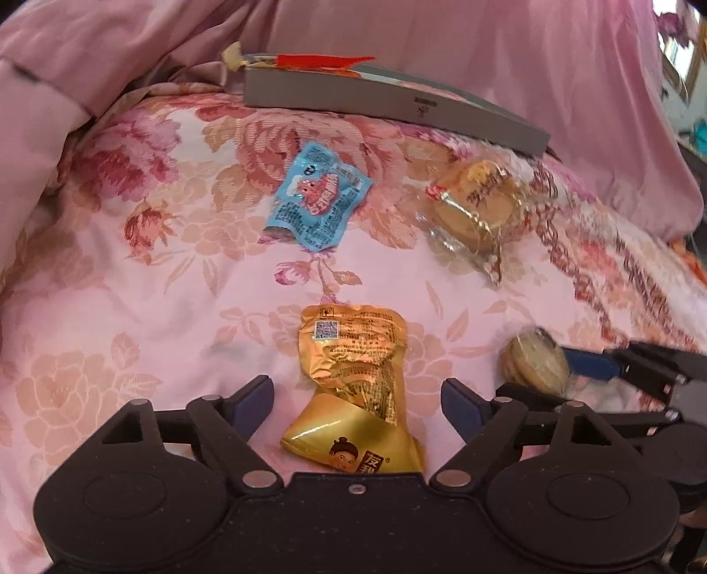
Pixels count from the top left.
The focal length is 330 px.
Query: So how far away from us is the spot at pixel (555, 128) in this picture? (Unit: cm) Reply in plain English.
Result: The distance from the camera to the spot at pixel (555, 128) is 51.2 centimeters.
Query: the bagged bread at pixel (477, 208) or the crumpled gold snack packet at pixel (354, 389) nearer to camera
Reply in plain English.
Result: Of the two, the bagged bread at pixel (477, 208) and the crumpled gold snack packet at pixel (354, 389), the one nearest the camera is the crumpled gold snack packet.
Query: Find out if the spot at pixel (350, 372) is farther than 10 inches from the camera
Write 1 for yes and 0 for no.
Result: 0
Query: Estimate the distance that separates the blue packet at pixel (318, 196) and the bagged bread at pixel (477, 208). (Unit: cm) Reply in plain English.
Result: The distance separating the blue packet at pixel (318, 196) and the bagged bread at pixel (477, 208) is roughly 12.0 centimeters.
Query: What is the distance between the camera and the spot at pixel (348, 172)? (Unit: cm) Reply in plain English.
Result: The camera sees the spot at pixel (348, 172) at a depth of 25.3 centimeters.
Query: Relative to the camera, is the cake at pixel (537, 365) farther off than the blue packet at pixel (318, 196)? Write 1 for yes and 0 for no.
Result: 0
